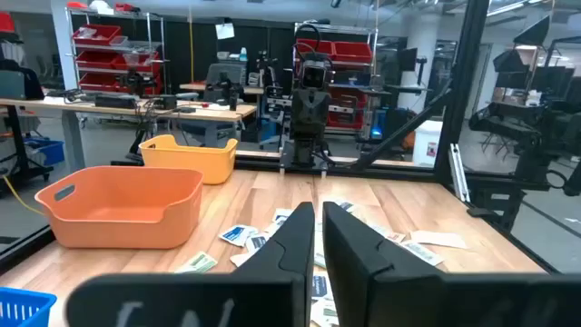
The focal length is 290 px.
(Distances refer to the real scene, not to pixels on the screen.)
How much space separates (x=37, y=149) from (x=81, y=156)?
589 mm

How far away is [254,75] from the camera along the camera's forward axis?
4705 mm

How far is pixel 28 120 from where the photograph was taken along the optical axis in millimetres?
2578

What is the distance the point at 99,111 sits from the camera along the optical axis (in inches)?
78.17

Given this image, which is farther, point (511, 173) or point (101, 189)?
point (511, 173)

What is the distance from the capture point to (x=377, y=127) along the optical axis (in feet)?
14.12

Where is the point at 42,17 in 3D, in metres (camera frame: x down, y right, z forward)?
(-2.097, -3.541, 4.114)

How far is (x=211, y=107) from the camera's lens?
2.25 meters

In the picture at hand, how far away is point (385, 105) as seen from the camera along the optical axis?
13.754ft

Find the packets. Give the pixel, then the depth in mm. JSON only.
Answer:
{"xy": [241, 235], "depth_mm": 466}

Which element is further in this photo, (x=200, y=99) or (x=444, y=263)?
(x=200, y=99)

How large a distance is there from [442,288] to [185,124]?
257.6 cm

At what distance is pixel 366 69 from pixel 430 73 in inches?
35.71

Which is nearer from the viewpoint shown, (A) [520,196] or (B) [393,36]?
(A) [520,196]

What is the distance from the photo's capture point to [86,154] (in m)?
3.09

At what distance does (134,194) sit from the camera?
513mm

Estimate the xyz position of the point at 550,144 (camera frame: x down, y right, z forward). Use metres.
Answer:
(-0.053, 0.642, 0.724)

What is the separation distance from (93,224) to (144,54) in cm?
478.2
